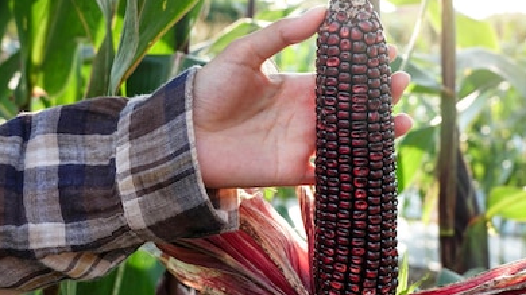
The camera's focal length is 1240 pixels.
Prompt: Tell me if the shirt cuff at (167,170) is nearer to the camera than 30 cm.
Response: No.

Prompt: Tell me if the corn cob at (354,165) is nearer to the camera than 30 cm.
Response: No.

Prompt: Tell me if the surface at (362,31) is nearer to the camera than 100 cm.
Response: Yes.

Prompt: Tell me if the surface at (291,99) is nearer to the camera than 200 cm.
Response: Yes.

